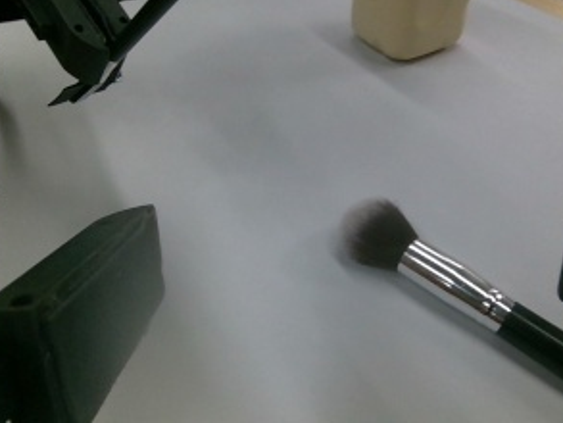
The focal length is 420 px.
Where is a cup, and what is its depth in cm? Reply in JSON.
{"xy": [410, 6], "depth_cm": 31.8}
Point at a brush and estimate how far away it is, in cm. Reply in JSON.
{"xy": [439, 272], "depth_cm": 19.1}
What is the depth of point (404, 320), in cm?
19.3
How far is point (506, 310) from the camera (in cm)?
17.8
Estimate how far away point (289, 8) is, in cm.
44.2
